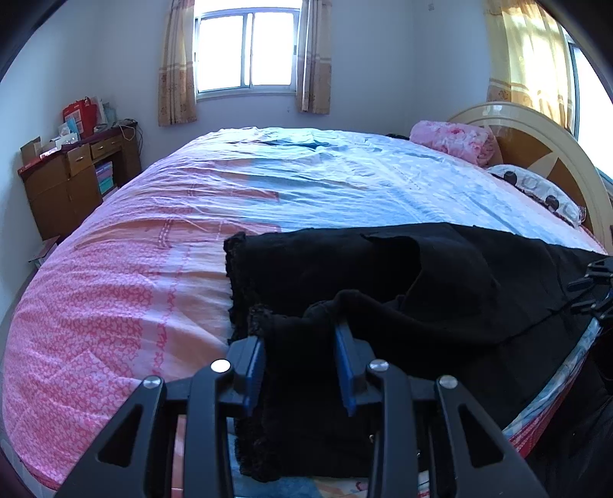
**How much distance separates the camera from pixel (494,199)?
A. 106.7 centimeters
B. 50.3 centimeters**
B

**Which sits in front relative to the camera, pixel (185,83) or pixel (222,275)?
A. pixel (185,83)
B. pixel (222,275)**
B

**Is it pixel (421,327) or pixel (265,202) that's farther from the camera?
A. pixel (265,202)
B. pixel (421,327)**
A

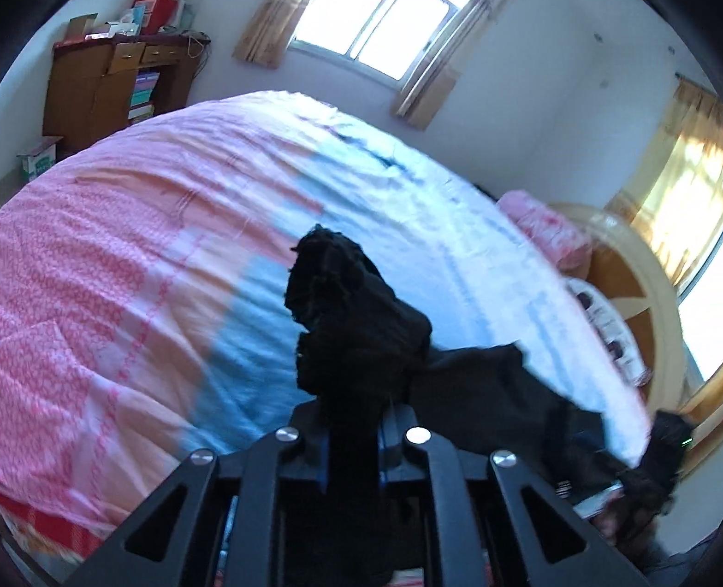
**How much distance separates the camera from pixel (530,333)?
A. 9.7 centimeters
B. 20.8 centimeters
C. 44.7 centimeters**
C

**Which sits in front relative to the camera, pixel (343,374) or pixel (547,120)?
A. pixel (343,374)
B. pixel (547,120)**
A

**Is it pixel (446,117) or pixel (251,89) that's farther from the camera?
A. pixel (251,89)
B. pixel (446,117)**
B

